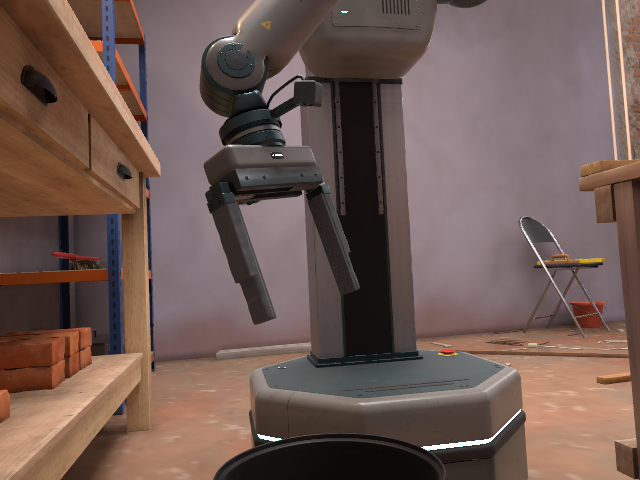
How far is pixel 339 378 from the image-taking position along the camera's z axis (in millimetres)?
1056

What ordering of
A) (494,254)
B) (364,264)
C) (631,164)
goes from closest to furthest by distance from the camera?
(631,164) < (364,264) < (494,254)

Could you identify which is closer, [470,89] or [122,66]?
[122,66]

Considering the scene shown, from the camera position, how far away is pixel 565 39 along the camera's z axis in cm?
396.6

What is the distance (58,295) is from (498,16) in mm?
3446

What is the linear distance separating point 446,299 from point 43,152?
3.040 metres

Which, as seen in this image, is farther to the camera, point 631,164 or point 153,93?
point 153,93

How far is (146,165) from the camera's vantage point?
1.626m

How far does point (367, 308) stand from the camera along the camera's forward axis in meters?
1.219

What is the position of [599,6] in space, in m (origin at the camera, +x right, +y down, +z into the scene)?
(2.170, -1.813, 4.075)

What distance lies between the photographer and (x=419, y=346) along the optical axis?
3.135 metres

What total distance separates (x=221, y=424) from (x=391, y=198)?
95.6 cm

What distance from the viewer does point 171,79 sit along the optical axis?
124.62 inches

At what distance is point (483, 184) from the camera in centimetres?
368.8

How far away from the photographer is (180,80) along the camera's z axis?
3.179 metres

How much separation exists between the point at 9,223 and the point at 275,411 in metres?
1.642

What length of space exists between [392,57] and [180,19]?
2.525m

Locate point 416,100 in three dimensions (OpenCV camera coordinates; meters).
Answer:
(0.661, -0.956, 3.595)

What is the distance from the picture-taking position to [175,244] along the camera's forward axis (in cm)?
310.4

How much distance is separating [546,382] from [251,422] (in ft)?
4.626

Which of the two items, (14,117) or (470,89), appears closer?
(14,117)

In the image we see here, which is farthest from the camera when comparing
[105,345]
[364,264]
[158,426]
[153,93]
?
[153,93]

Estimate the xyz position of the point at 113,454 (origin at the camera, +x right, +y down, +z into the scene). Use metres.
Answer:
(-0.570, 0.592, 1.448)
